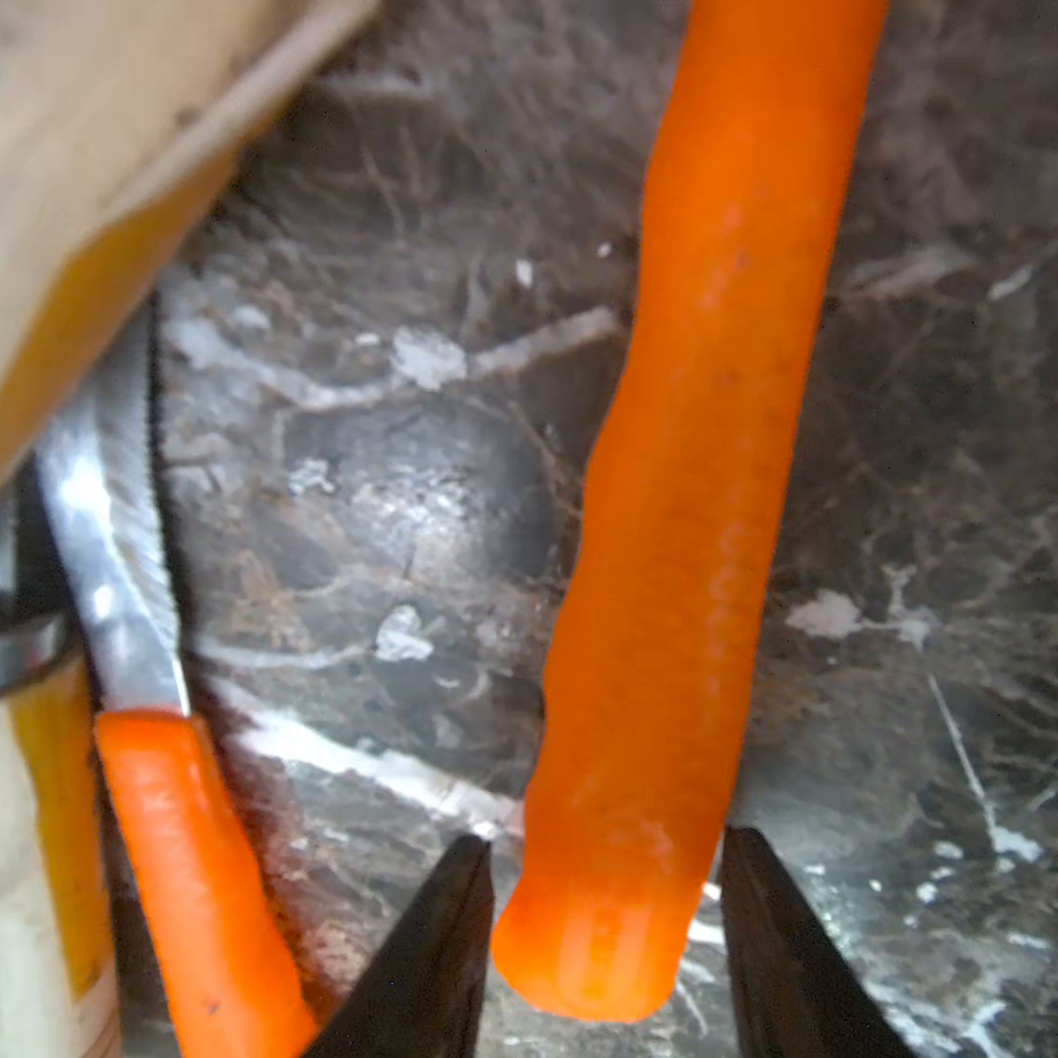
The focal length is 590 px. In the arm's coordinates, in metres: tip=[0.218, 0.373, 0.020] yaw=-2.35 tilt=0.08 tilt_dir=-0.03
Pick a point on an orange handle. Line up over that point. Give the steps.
Orange handle: pixel (230, 975)
Going straight down, the gripper lands at: (610, 864)
Error right in the image ≈ -0.069 m
Error up in the image ≈ -0.027 m
Image right, in the arm's axes = (cos(yaw), sin(yaw)) = (cos(-2.35), sin(-2.35)) = (-0.703, -0.711)
Image up, in the arm's axes = (-sin(yaw), cos(yaw)) = (0.711, -0.703)
Move = error right · image right + error up · image up = -0.069 · (-0.703, -0.711) + (-0.027) · (0.711, -0.703) = (0.029, 0.068) m
Goal = tip + move = (0.218, 0.373) + (0.029, 0.068) = (0.247, 0.441) m
Distance to move = √(0.029² + 0.068²) = 0.074 m
Lined up before the move (within 0.02 m)? 0.074 ≥ 0.02, so no
